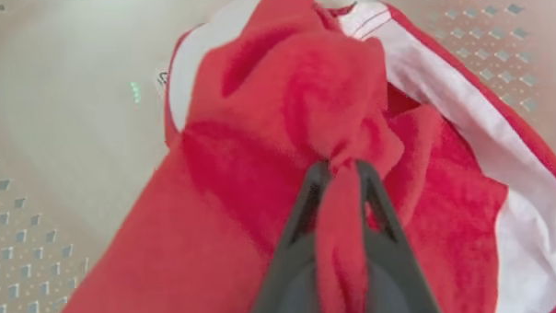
Input: Which is at a greater distance from the camera, the surface at (435, 90) or the surface at (90, 186)? Tell me briefly.
Output: The surface at (90, 186), I'd say.
Input: Is the surface at (74, 61) more remote from the camera than the surface at (453, 190)? Answer yes or no.
Output: yes
Input: Tell me how far into the scene the surface at (522, 293) sits, measured from the camera. (Unit: inches) Tell me briefly.
Output: About 6.6 in.
Input: I'd like to know the distance between the surface at (139, 69) and the surface at (522, 293). (Unit: inches) Tell me briefly.
Output: Looks like 9.0 in.
